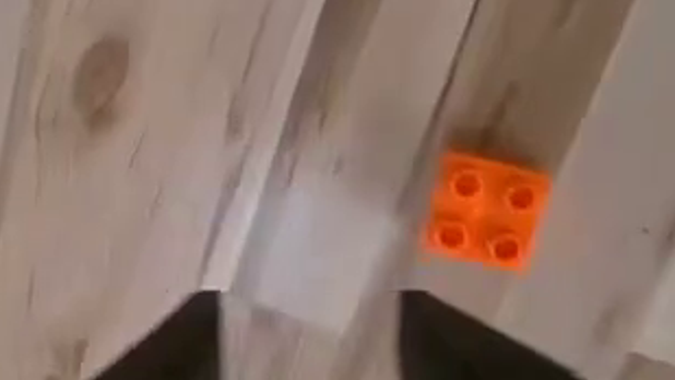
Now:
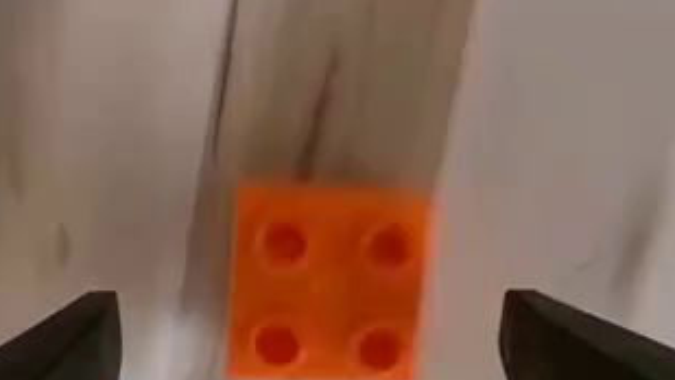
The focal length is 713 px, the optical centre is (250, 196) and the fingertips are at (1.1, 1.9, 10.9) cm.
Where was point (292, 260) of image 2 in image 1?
[469, 194]
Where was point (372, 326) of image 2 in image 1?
[504, 237]
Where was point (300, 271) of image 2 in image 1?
[472, 201]
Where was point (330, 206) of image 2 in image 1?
[494, 171]
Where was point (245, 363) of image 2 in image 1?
[432, 242]
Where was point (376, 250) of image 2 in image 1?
[515, 198]
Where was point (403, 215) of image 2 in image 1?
[533, 183]
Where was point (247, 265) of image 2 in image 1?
[444, 192]
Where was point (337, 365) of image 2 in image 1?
[481, 253]
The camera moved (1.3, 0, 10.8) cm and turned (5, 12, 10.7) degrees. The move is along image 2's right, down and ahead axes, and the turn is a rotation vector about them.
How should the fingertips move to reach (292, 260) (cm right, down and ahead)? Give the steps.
Match in image 1: (469, 194)
Lens distortion: small
Without the rotation = (469, 194) rotated by (-5, -12, -10.7) degrees = (316, 230)
Disparity in y = 230 - 260 = -30 px
Pixels from centre = 230 - 196 = 34 px
Depth = (focal length · move down - pixels from centre · move ahead) / disparity = (713 · 0 - 34 · 10.8) / (-30) = (0 - 367.2) / (-30) = -367.2 / (-30) = 12.2 cm
Right of the camera = (x - centre x) · depth / focal length = (292 - 250) · 12.2 / 713 = 0.7 cm
Down from the camera = (y - centre y) · depth / focal length = (260 - 196) · 12.2 / 713 = 1.1 cm
Offset = (right, down, depth) - fingertips = (0.7, 1.1, 12.2) - (1.1, 1.9, 10.9) = (-0.4, -0.8, 1.3) cm
Is that point where the fingertips would close? maybe
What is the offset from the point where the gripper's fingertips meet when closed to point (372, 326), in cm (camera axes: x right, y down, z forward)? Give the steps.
Match in image 1: (504, 237)
Lens distortion: small
Without the rotation = (504, 237) rotated by (-5, -12, -10.7) degrees = (356, 264)
Disparity in y = 264 - 326 = -62 px
Pixels from centre = 264 - 196 = 68 px
Depth = (focal length · move down - pixels from centre · move ahead) / disparity = (713 · 0 - 68 · 10.8) / (-62) = (0 - 734.4) / (-62) = -734.4 / (-62) = 11.8 cm
Right of the camera = (x - centre x) · depth / focal length = (372 - 250) · 11.8 / 713 = 2.0 cm
Down from the camera = (y - centre y) · depth / focal length = (326 - 196) · 11.8 / 713 = 2.2 cm
Offset = (right, down, depth) - fingertips = (2.0, 2.2, 11.8) - (1.1, 1.9, 10.9) = (0.9, 0.3, 0.9) cm
Is that point where the fingertips would close? maybe
